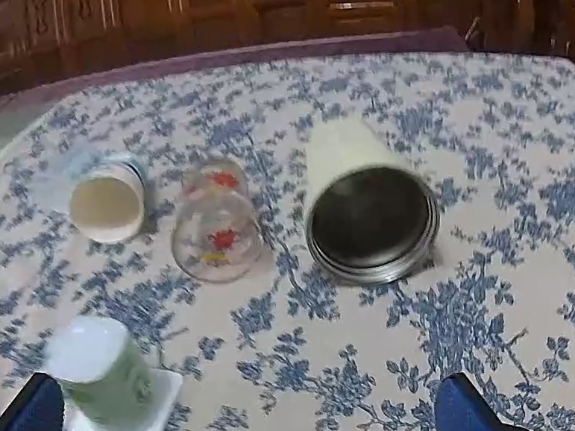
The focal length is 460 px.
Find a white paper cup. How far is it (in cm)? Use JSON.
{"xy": [108, 197], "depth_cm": 40.4}
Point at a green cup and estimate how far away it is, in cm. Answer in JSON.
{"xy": [100, 369], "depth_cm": 22.3}
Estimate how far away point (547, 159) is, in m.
0.397
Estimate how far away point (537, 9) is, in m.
0.716
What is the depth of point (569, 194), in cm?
35.0
